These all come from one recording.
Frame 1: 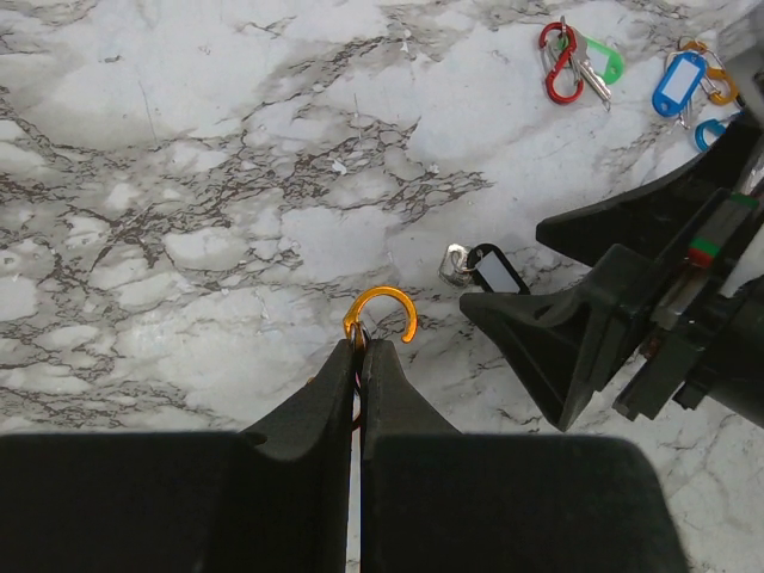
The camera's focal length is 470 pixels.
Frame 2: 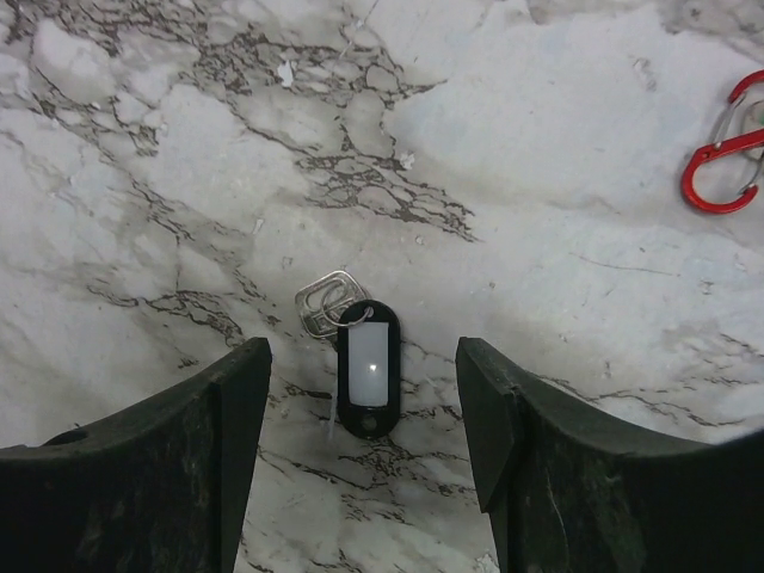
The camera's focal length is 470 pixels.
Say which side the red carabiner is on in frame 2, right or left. right
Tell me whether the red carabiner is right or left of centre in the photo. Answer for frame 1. right
